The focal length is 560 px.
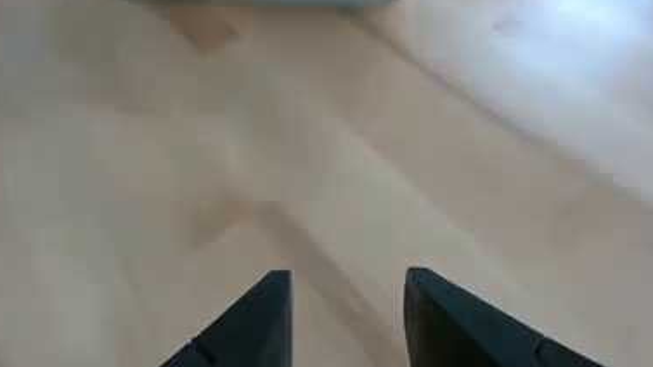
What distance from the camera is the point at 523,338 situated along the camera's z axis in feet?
0.248

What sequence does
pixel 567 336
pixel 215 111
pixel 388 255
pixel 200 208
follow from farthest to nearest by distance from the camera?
pixel 215 111, pixel 200 208, pixel 388 255, pixel 567 336

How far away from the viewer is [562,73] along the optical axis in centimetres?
24.3

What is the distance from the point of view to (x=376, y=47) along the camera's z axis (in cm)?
26.8

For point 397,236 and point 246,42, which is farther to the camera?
point 246,42

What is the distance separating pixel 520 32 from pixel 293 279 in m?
0.157

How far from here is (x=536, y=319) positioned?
18.0 centimetres

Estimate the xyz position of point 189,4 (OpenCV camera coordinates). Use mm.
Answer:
(-75, -98, 309)

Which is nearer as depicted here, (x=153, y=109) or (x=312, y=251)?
(x=312, y=251)

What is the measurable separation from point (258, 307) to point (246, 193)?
14.2cm

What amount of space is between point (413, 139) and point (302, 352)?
0.098 m

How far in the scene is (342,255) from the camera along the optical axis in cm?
20.3

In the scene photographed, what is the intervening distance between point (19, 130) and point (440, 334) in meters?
0.250

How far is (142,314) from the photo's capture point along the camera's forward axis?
19.9cm

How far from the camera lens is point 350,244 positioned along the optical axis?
20.5cm

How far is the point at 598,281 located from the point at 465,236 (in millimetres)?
45

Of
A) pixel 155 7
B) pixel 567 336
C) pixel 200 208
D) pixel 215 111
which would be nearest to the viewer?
pixel 567 336

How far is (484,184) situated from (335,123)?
6.8cm

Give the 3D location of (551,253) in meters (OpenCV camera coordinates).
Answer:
(0.076, 0.024, 0.193)

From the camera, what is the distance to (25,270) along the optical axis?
21.7 cm

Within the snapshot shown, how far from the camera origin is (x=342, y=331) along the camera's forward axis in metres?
0.185

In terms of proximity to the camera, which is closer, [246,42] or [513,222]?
[513,222]

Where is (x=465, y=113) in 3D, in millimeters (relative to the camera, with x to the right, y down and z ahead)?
(57, -29, 237)
